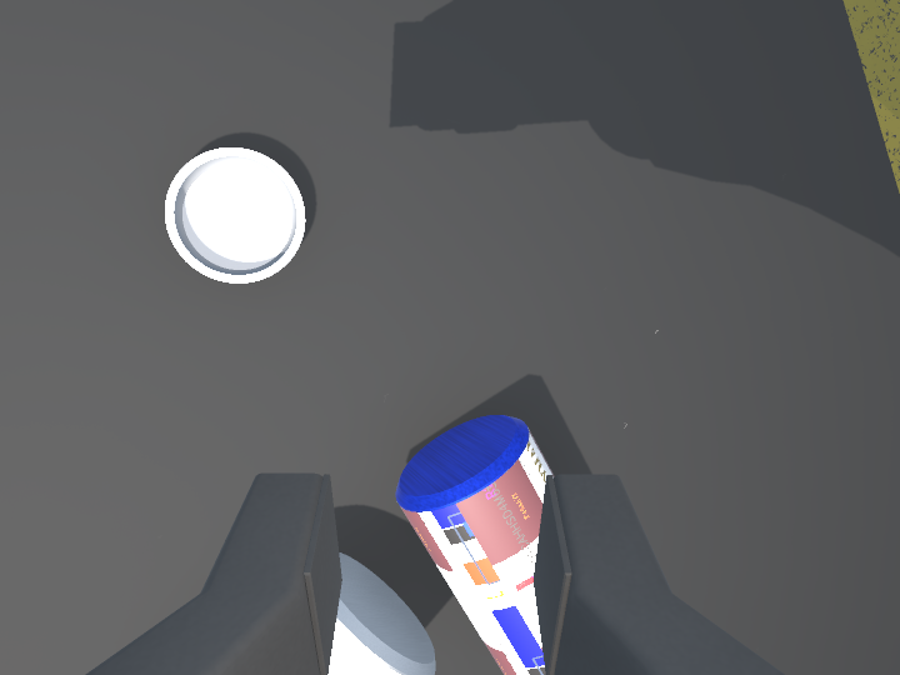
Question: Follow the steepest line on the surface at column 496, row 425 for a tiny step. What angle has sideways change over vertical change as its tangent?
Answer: Approx. 0 deg

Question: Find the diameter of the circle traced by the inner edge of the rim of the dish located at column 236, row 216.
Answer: Approx. 4.8 cm

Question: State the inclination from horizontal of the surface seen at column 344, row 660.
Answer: Approx. 21 deg

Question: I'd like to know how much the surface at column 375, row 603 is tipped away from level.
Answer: Approx. 90 deg

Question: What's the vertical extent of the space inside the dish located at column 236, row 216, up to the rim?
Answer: Approx. 1.3 cm

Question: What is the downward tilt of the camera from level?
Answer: Approx. 73 deg

